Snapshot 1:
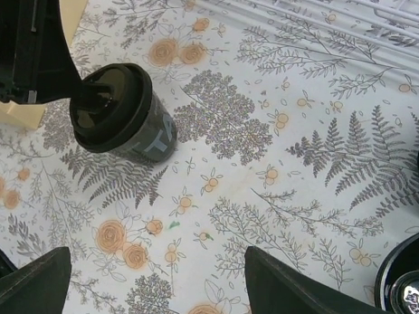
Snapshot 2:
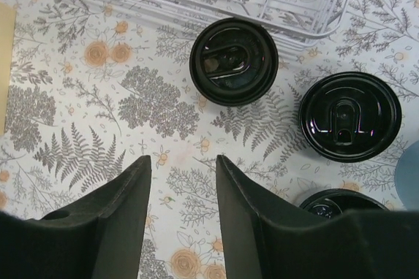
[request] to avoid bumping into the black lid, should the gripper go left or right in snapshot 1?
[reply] right
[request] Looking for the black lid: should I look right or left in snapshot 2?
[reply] right
